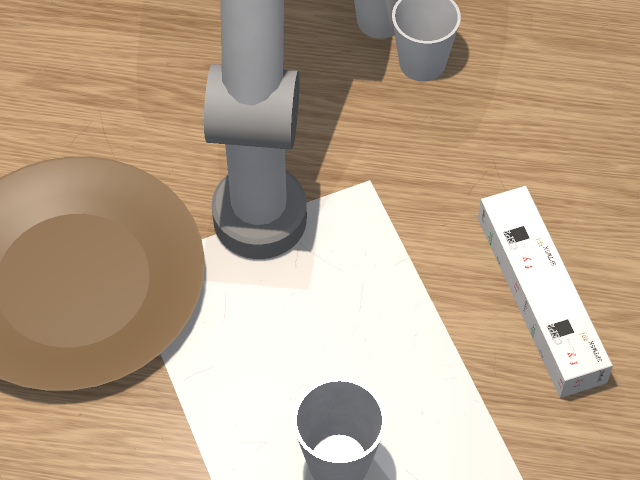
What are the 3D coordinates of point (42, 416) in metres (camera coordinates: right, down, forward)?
(-0.247, 0.157, 1.431)

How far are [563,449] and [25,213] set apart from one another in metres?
0.549

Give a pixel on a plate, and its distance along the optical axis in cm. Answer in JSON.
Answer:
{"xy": [91, 272], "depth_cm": 150.1}

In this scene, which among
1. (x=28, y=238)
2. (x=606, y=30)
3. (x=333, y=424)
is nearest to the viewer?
(x=333, y=424)

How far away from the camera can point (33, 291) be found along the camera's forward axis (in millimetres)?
1491

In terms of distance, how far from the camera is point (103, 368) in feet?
4.709

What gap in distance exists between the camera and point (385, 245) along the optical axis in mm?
1519

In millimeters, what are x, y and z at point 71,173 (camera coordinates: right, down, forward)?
(-238, -64, 1541)

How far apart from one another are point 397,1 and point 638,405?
1.497 feet

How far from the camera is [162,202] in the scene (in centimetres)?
152.2

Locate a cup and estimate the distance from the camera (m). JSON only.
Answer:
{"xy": [424, 27], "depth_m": 1.618}

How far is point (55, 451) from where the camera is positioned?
1.413m

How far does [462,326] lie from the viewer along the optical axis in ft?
4.840

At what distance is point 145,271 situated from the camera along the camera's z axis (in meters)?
1.501

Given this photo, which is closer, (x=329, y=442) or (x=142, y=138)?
(x=329, y=442)

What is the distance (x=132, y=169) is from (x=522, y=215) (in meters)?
0.372

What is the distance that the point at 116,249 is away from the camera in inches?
59.59

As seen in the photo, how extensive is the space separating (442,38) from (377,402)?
0.398 meters

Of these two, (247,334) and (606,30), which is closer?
(247,334)
